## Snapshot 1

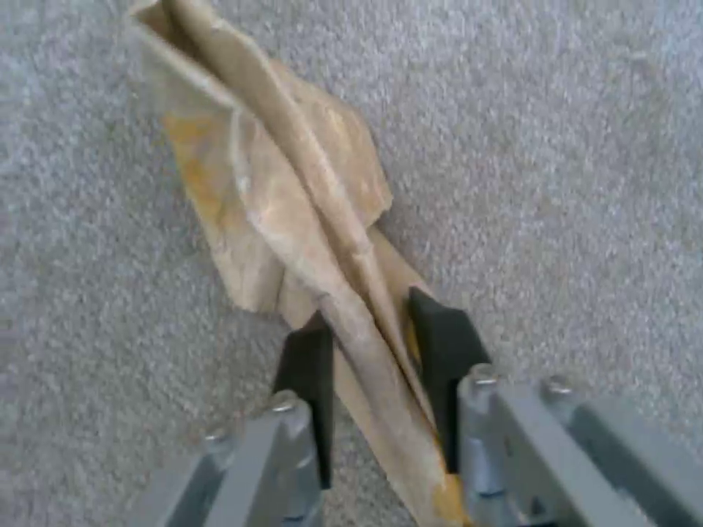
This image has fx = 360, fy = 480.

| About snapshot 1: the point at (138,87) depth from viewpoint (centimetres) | 13.2 |
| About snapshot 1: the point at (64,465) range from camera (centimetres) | 12.1 |
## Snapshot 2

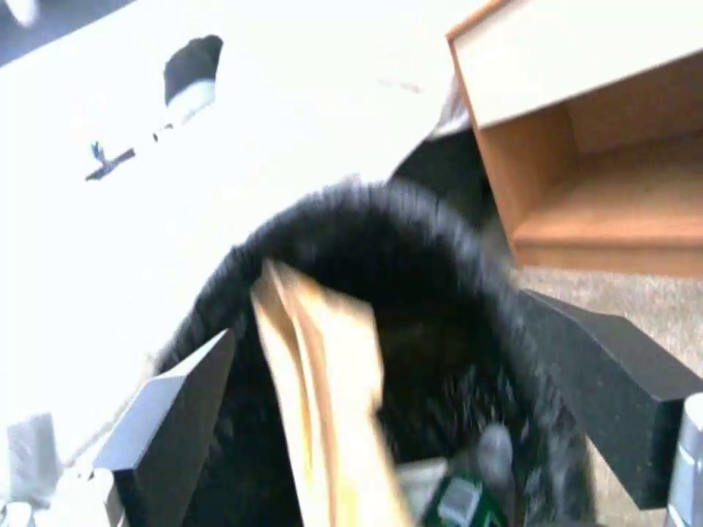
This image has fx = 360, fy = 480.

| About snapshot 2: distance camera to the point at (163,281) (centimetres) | 50.8 |
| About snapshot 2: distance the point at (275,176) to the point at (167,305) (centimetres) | 21.8 |
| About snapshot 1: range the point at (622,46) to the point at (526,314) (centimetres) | 10.5 |
